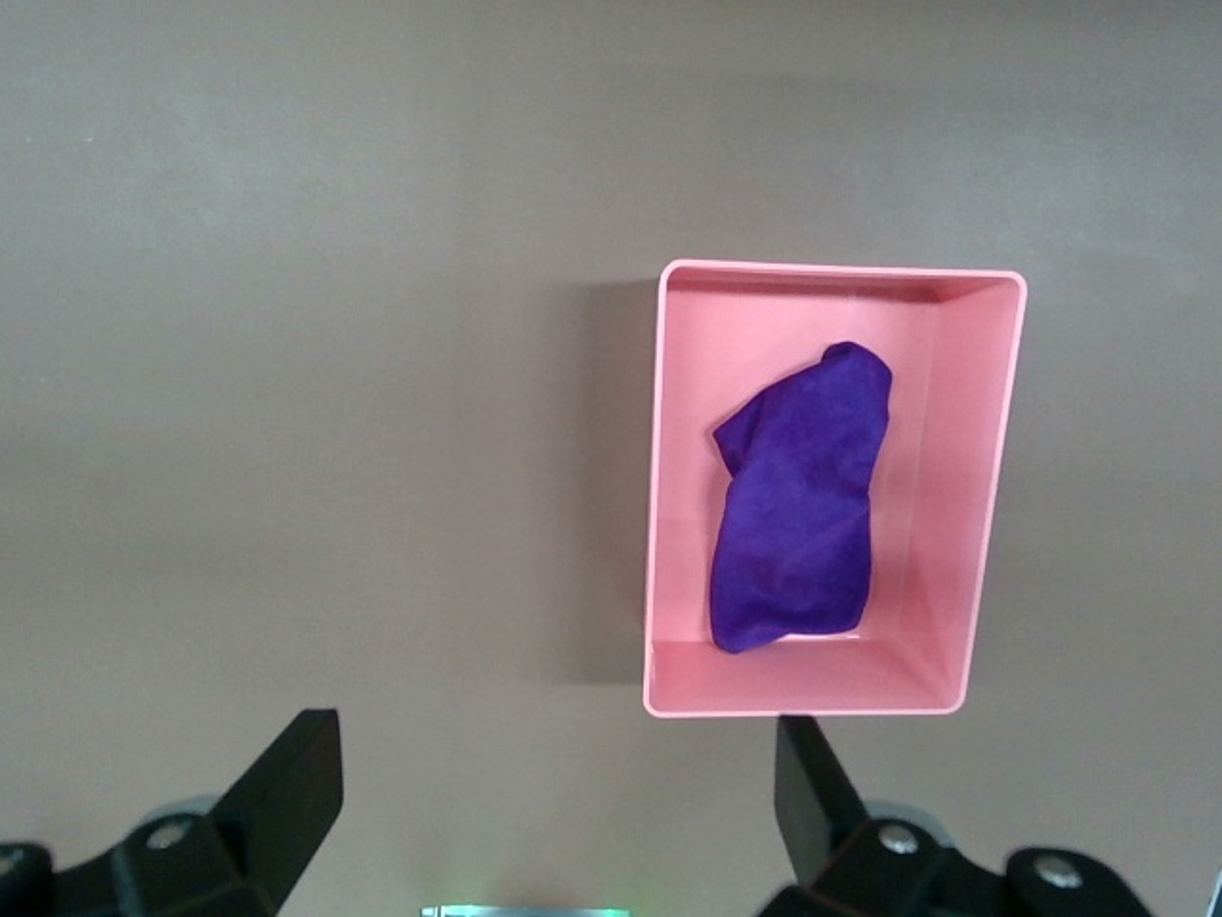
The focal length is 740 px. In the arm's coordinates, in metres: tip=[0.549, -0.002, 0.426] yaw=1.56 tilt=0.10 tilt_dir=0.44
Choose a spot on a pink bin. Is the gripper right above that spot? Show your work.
Pink bin: pixel (739, 325)
Spot straight below the gripper: (573, 428)
Gap right in the image ≈ 0.130 m
Gap up in the image ≈ 0.077 m
Image right, in the arm's axes = (cos(yaw), sin(yaw)) = (cos(1.56), sin(1.56)) = (0.011, 1.000)
Image up, in the arm's axes = (-sin(yaw), cos(yaw)) = (-1.000, 0.011)
Move = gap right · image right + gap up · image up = 0.130 · (0.011, 1.000) + 0.077 · (-1.000, 0.011) = (-0.076, 0.131) m
New position = tip + move = (0.549, -0.002) + (-0.076, 0.131) = (0.473, 0.129) m
Length of the move = √((-0.076)² + 0.131²) = 0.151 m
Lined up (within 0.02 m)? 0.151 ≥ 0.02, so no
